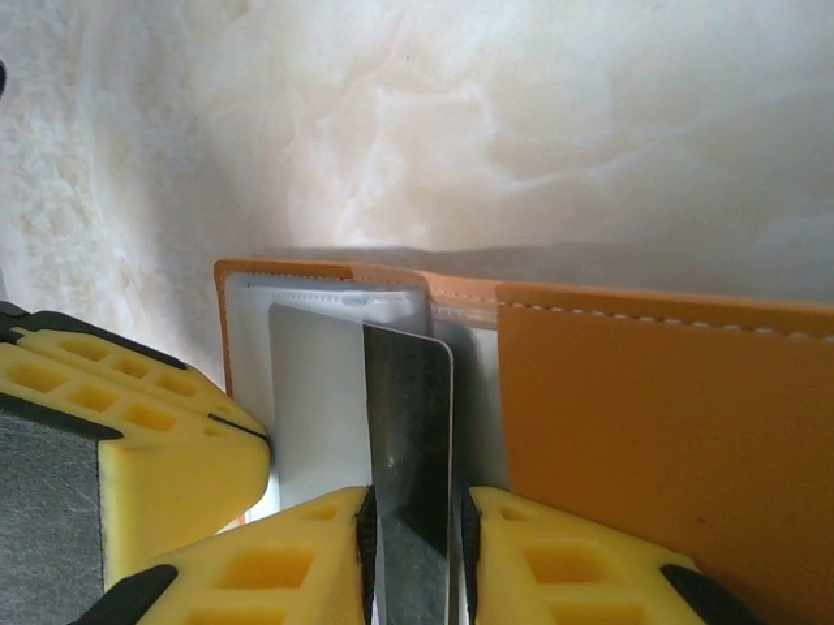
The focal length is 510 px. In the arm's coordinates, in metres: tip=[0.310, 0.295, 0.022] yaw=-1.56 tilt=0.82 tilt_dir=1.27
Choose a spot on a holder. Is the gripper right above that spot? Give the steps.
Holder: at (652, 430)
Spot straight below the gripper: (420, 511)
Error right in the image ≈ 0.037 m
Error up in the image ≈ 0.027 m
Image right, in the arm's axes = (cos(yaw), sin(yaw)) = (cos(-1.56), sin(-1.56)) = (0.011, -1.000)
Image up, in the arm's axes = (-sin(yaw), cos(yaw)) = (1.000, 0.011)
Move = error right · image right + error up · image up = 0.037 · (0.011, -1.000) + 0.027 · (1.000, 0.011) = (0.027, -0.037) m
Target = tip + move = (0.310, 0.295) + (0.027, -0.037) = (0.337, 0.258) m
Distance to move = √(0.027² + (-0.037)²) = 0.046 m
Lined up (within 0.02 m)? 0.046 ≥ 0.02, so no
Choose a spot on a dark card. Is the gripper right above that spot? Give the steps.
Dark card: at (411, 404)
Spot straight below the gripper: (420, 511)
Error right in the image ≈ -0.003 m
Error up in the image ≈ 0.020 m
Image right, in the arm's axes = (cos(yaw), sin(yaw)) = (cos(-1.56), sin(-1.56)) = (0.011, -1.000)
Image up, in the arm's axes = (-sin(yaw), cos(yaw)) = (1.000, 0.011)
Move = error right · image right + error up · image up = -0.003 · (0.011, -1.000) + 0.020 · (1.000, 0.011) = (0.020, 0.003) m
Target = tip + move = (0.310, 0.295) + (0.020, 0.003) = (0.330, 0.298) m
Distance to move = √(0.020² + 0.003²) = 0.02022 m
Lined up (within 0.02 m)? 0.02022 ≥ 0.02, so no
